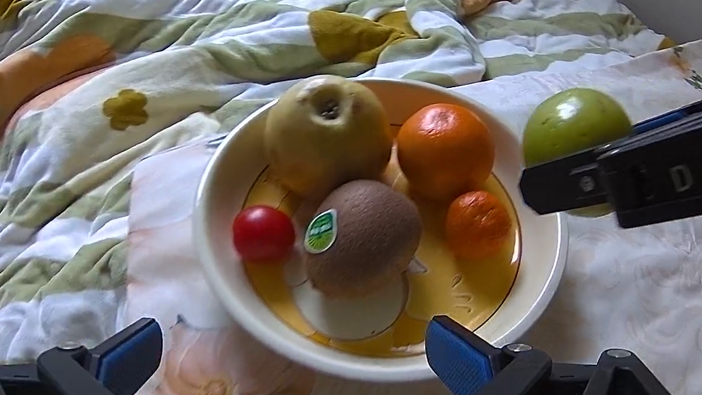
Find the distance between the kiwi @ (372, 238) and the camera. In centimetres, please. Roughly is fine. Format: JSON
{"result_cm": 20}
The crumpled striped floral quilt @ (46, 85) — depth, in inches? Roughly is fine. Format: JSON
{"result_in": 26}
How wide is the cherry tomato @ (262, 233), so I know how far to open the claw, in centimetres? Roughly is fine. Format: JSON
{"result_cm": 3}
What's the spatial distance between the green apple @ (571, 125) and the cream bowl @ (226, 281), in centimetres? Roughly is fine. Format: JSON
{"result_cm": 16}
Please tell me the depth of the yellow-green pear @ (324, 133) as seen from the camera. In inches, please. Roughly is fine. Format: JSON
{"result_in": 9}
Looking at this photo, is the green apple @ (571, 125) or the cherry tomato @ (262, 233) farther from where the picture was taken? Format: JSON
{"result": "cherry tomato"}
